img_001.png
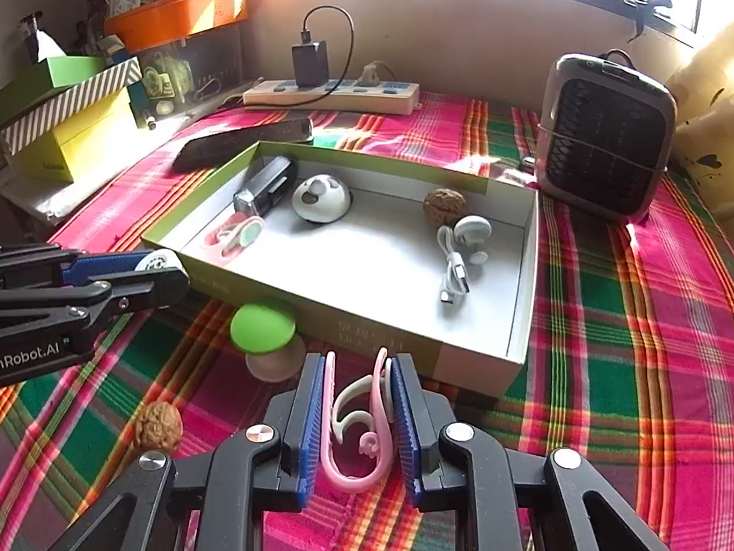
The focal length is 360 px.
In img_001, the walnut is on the left.
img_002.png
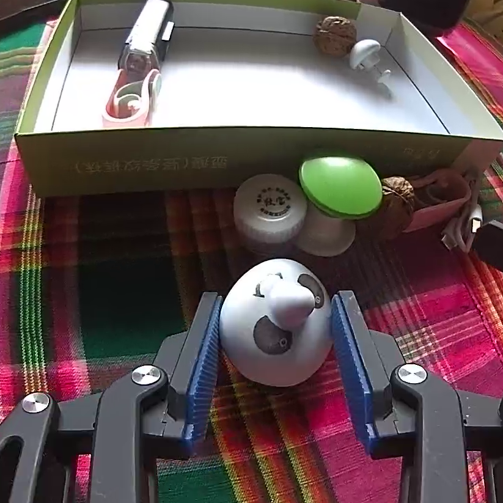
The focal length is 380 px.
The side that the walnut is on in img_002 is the right.
